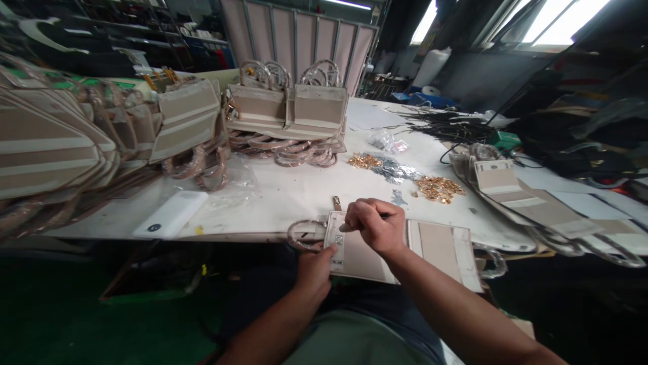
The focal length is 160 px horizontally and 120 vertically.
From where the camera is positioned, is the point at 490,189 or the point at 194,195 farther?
the point at 490,189

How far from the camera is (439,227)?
42.8 cm

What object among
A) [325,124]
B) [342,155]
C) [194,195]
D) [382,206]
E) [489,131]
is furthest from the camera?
[489,131]

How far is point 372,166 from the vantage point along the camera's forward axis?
2.103ft

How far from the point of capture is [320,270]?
289 mm

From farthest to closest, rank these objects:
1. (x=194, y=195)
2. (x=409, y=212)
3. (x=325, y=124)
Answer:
(x=325, y=124) > (x=409, y=212) > (x=194, y=195)

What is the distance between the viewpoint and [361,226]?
22.1 centimetres

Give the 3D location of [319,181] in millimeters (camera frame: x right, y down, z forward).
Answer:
(-37, -10, 540)

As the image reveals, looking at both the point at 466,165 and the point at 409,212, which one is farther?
the point at 466,165

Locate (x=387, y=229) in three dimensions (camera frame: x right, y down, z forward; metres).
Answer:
(0.075, 0.080, 0.209)

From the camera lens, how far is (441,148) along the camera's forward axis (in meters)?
0.893

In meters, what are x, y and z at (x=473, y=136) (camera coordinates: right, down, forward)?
(0.947, -0.418, 1.060)

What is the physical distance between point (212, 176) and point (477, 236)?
756 mm

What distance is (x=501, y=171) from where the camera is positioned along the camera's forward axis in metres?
0.628

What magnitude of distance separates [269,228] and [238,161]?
306 mm

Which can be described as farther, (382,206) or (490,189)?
(490,189)

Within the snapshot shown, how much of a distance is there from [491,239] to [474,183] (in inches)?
11.24

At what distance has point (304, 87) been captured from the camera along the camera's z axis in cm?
54.3

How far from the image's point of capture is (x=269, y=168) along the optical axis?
544 mm

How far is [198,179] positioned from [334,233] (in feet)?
1.403

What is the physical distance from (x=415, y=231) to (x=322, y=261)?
10.45 inches

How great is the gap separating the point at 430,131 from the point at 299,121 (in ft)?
3.057

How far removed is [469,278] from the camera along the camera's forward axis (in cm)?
37.0
